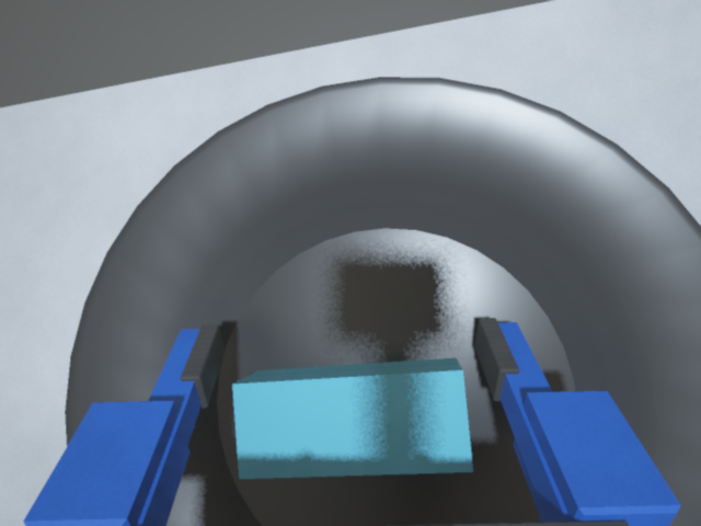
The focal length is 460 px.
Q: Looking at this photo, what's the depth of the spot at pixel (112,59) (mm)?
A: It's roughly 196 mm from the lens.
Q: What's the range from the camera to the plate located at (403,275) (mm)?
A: The plate located at (403,275) sits about 168 mm away.
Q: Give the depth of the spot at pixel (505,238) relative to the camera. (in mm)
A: Somewhere near 160 mm.
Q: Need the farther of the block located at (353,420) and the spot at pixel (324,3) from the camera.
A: Looks like the spot at pixel (324,3).
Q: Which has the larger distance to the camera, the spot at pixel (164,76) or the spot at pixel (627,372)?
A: the spot at pixel (164,76)
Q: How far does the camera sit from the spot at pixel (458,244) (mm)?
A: Roughly 166 mm.
